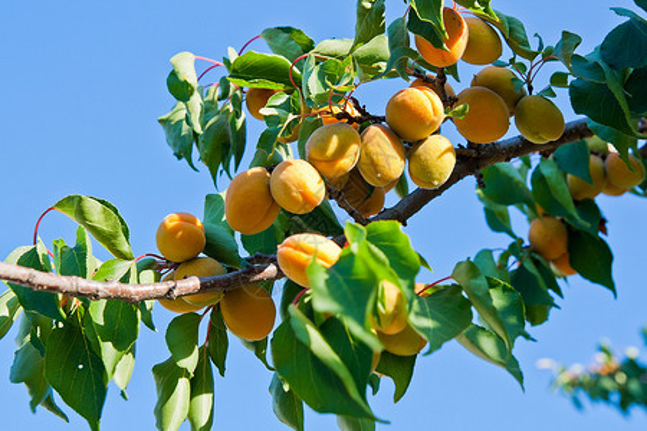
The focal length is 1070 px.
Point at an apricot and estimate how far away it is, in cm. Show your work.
Position in the image: (250, 201)
Edges: (248, 234), (253, 168)
Span in pixels = √((253 − 248)² + (234 − 168)²) = 66 px
Real span ≈ 4.5 cm
Distance from the camera = focal length × real span ÷ span in pixels = 1070 × 4.5 ÷ 66 = 73.0 cm
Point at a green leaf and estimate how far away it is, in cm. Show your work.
Position in the image: (99, 221)
Edges: (65, 197), (134, 256)
Span in pixels = √((134 − 65)² + (256 − 197)²) = 91 px
Real span ≈ 5.8 cm
Distance from the camera = focal length × real span ÷ span in pixels = 1070 × 5.8 ÷ 91 = 68.2 cm
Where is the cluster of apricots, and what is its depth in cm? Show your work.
Position in the image: (233, 302)
Edges: (160, 224), (265, 336)
Span in pixels = √((265 − 160)² + (336 − 224)²) = 154 px
Real span ≈ 10.7 cm
Distance from the camera = focal length × real span ÷ span in pixels = 1070 × 10.7 ÷ 154 = 74.3 cm
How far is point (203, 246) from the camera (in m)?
0.763
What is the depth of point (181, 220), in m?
0.758
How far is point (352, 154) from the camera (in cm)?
71.3
